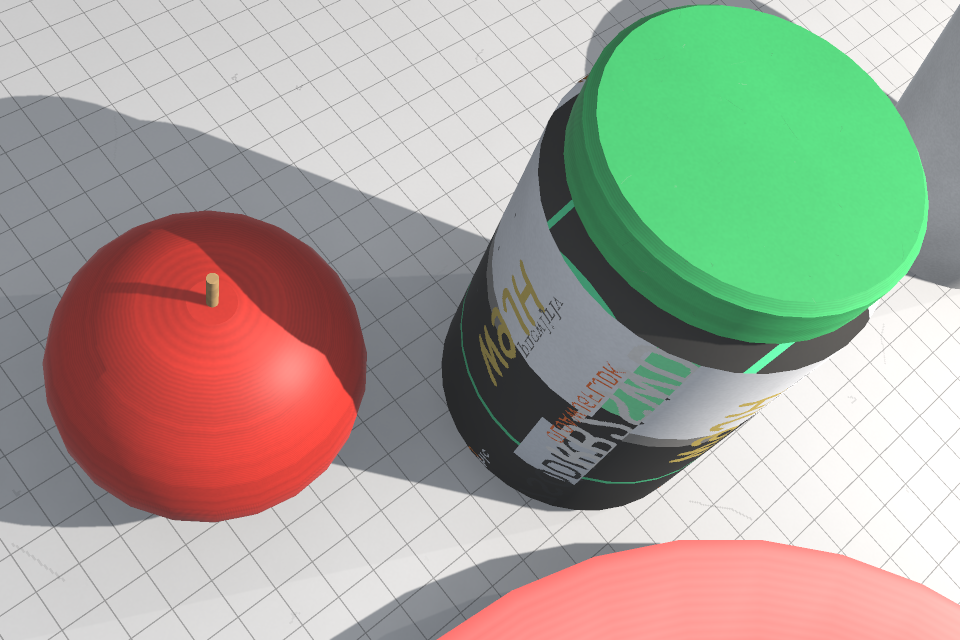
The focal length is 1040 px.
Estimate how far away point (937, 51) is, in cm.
30.6
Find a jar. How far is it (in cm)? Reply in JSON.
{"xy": [679, 253], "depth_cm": 17.6}
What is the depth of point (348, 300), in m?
0.24
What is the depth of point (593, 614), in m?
0.25
